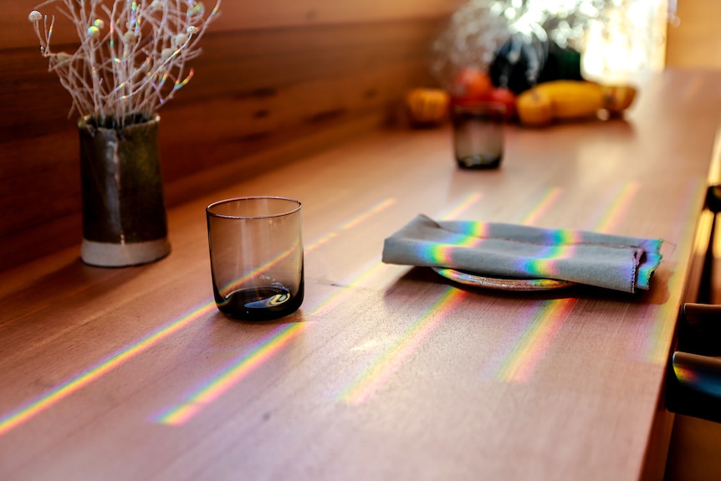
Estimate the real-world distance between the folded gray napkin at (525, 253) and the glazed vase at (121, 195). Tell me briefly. Straight line: 37.2 centimetres.
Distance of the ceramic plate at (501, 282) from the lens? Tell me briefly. Around 99.1 centimetres.
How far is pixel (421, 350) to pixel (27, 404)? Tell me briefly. Looks like 29.2 centimetres.
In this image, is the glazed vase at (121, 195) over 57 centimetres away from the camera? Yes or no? yes
